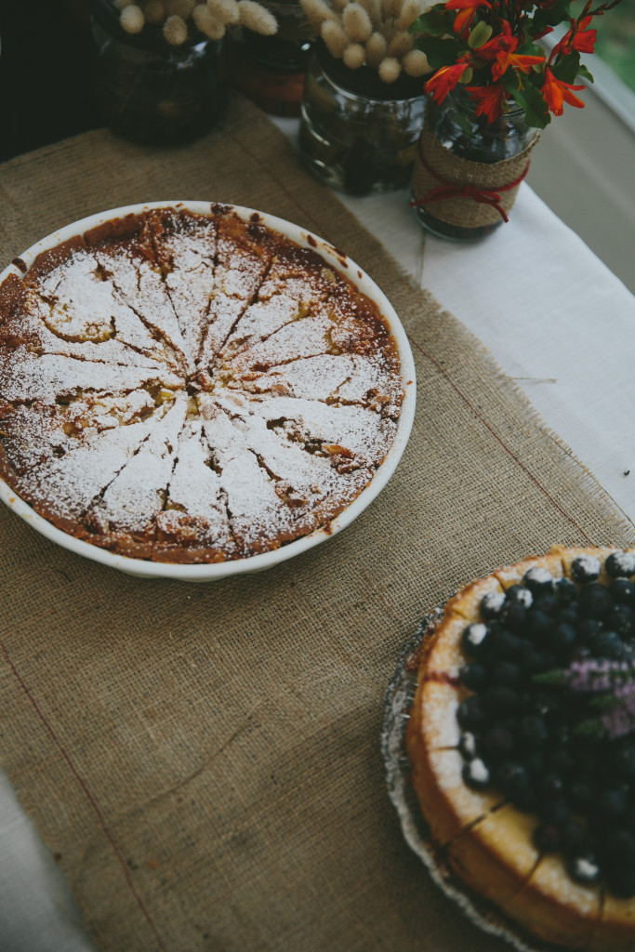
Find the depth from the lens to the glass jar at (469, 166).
Roughly 33.5 in
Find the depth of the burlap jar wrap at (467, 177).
Roughly 33.9 in
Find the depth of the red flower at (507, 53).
Roughly 29.3 in
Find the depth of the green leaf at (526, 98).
Roughly 30.1 in
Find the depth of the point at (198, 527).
Roughly 28.8 in
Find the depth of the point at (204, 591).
Roughly 30.3 in
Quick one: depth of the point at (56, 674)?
Roughly 28.9 in
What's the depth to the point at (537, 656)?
Roughly 25.4 in
